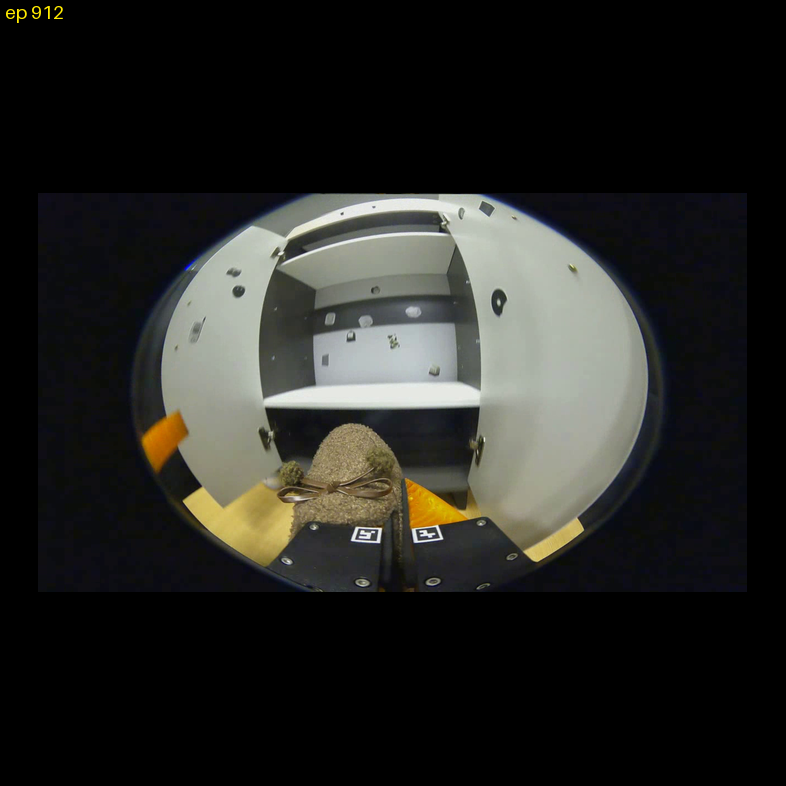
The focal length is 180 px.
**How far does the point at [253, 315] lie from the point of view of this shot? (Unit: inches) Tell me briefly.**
About 11.4 inches from the camera.

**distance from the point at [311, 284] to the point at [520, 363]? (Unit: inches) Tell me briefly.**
The distance is about 29.0 inches.

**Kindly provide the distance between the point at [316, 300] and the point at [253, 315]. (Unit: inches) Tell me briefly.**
Estimated: 13.7 inches.

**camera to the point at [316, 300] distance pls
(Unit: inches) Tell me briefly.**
Around 22.3 inches.

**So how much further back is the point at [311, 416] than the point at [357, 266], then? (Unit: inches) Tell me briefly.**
by 6.5 inches

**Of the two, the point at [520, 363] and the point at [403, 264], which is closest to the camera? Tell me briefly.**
The point at [520, 363] is in front.

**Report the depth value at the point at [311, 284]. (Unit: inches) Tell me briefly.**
Around 20.1 inches.

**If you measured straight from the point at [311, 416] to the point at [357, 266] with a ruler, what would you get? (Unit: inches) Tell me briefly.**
Around 25.0 inches, point to point.

